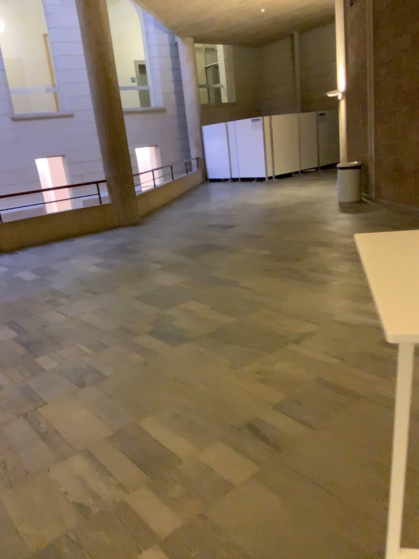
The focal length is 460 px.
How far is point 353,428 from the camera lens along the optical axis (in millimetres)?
2311

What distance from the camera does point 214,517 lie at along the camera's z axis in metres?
1.85

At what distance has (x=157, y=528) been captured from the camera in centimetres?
183

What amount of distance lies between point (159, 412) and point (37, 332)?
6.21 ft

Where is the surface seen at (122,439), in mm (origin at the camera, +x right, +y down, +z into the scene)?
(-450, 863, 2412)

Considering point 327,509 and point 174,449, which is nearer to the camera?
point 327,509

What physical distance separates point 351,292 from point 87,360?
7.74ft

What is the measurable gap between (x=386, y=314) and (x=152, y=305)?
3.80 meters

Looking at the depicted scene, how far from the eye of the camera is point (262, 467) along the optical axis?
210cm

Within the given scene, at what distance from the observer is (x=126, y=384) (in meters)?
2.96

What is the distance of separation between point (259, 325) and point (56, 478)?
1.96 metres

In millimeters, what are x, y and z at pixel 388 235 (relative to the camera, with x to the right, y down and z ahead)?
(419, -87, 1077)

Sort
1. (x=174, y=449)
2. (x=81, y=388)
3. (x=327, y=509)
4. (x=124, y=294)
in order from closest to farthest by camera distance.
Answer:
(x=327, y=509), (x=174, y=449), (x=81, y=388), (x=124, y=294)

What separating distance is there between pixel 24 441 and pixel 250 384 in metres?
1.31

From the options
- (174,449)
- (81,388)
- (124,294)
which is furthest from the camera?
(124,294)

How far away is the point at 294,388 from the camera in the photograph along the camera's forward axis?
2721 mm

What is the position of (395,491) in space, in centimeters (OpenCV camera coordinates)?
(50, 59, 125)

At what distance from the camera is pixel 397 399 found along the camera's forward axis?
3.71 ft

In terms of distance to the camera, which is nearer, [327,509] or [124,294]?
[327,509]

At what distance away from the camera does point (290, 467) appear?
6.82ft

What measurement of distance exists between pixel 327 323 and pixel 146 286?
2133 mm

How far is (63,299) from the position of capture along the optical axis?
4848 mm
